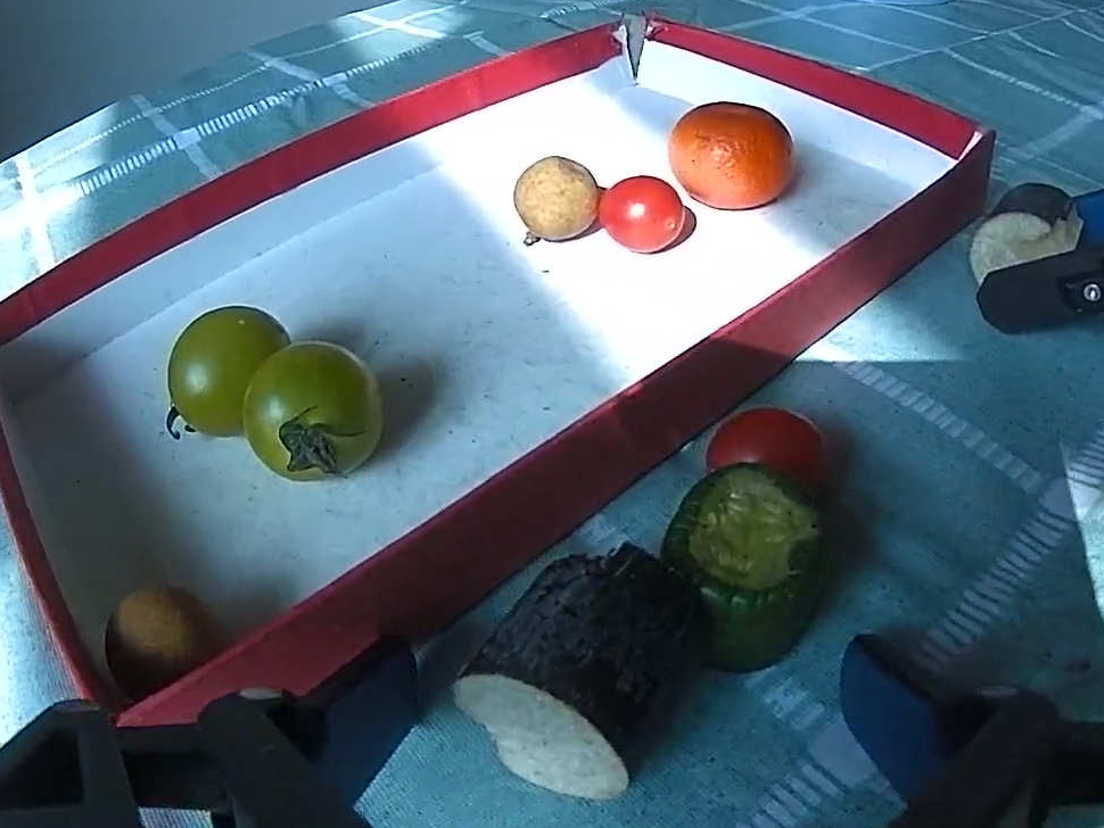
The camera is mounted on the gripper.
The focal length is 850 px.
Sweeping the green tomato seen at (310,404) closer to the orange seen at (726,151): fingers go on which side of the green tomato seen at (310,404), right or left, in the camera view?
Left.
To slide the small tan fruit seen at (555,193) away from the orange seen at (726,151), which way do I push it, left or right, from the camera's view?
Left.
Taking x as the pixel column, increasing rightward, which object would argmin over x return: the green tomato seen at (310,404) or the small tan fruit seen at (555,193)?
The green tomato.
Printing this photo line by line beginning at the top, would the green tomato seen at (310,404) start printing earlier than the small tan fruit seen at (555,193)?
No.
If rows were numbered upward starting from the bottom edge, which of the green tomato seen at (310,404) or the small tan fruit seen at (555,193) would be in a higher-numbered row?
The small tan fruit.
